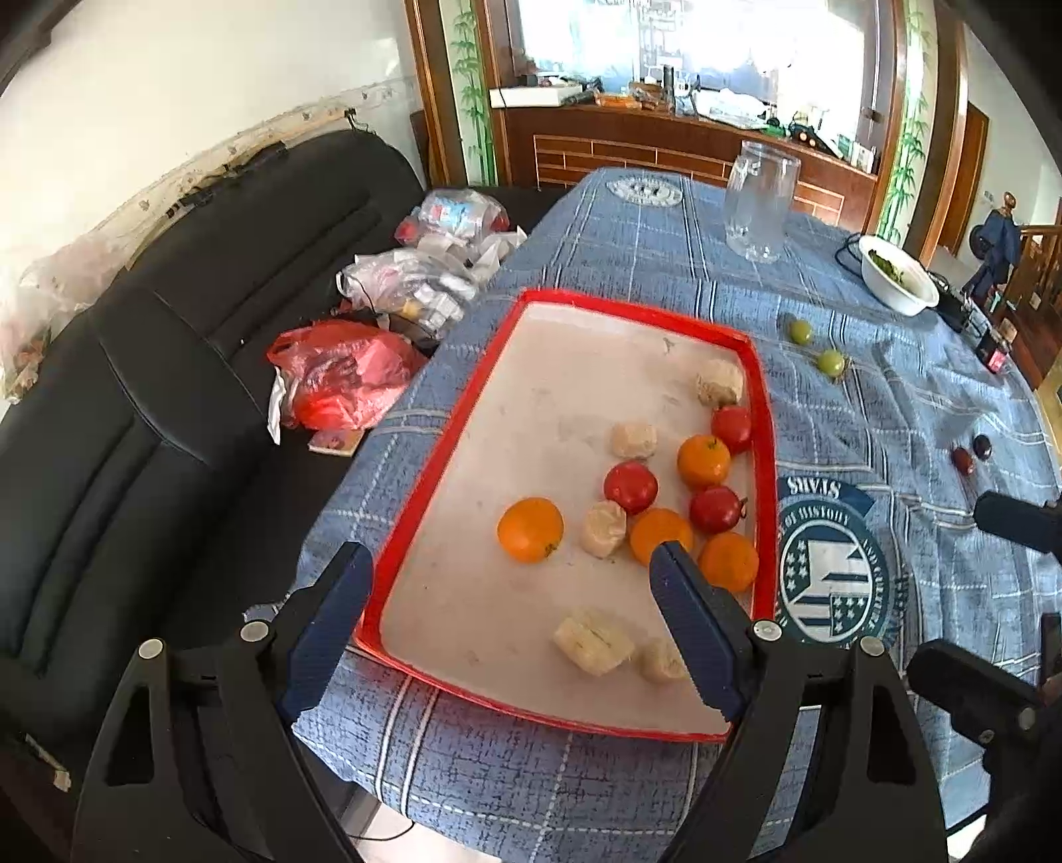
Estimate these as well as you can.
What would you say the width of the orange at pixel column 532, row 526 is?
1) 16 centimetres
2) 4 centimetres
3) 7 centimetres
2) 4 centimetres
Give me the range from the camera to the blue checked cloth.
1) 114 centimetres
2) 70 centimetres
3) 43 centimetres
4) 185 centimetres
3) 43 centimetres
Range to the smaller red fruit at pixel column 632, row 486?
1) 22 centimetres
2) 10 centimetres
1) 22 centimetres
